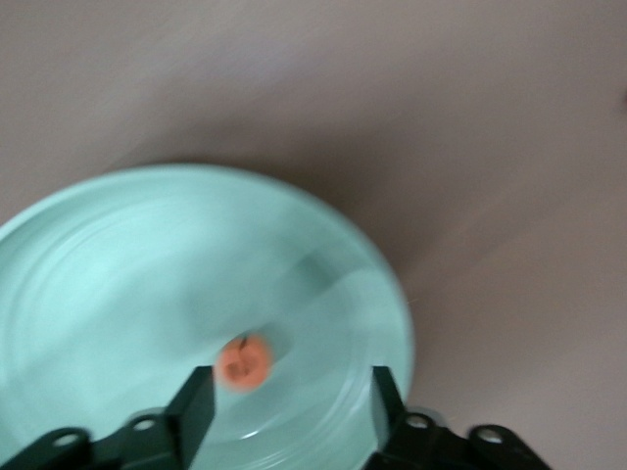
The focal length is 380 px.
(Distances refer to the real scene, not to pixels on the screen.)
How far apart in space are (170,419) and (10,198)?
0.374 ft

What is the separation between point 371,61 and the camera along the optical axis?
0.161m

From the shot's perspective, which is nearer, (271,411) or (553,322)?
(271,411)

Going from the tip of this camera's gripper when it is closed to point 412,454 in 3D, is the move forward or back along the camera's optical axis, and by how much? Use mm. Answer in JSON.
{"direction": "back", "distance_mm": 71}

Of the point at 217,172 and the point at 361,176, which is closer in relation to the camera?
the point at 217,172

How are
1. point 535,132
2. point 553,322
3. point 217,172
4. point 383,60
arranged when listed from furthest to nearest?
point 553,322 > point 535,132 > point 383,60 > point 217,172

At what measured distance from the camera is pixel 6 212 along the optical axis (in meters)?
0.155

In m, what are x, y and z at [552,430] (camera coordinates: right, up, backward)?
(0.156, -0.127, -0.249)

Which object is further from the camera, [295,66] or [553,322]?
[553,322]

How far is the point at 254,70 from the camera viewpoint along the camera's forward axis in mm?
154

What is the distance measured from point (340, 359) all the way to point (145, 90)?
15.2 cm

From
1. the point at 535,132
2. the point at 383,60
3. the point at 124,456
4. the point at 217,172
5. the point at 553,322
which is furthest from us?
the point at 553,322

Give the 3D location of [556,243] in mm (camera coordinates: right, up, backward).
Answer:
(131, -2, -205)

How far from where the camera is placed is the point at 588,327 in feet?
0.747

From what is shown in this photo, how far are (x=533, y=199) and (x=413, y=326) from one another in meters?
0.091

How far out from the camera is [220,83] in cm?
15.3

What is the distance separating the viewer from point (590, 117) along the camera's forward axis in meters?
0.186

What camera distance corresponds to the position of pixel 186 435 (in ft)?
0.400

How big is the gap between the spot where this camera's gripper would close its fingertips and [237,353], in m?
0.033

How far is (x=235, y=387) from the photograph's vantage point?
186mm

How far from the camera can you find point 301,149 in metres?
0.167

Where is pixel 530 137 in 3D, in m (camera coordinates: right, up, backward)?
(0.104, 0.050, -0.184)

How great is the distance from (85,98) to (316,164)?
0.314 ft

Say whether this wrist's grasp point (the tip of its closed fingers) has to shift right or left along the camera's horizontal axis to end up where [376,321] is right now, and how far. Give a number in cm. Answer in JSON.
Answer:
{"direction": "right", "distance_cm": 3.9}

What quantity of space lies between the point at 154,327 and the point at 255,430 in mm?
79

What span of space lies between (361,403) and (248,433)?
0.062 metres

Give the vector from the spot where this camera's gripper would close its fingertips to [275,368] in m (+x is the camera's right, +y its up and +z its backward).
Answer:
(-0.010, -0.003, -0.027)
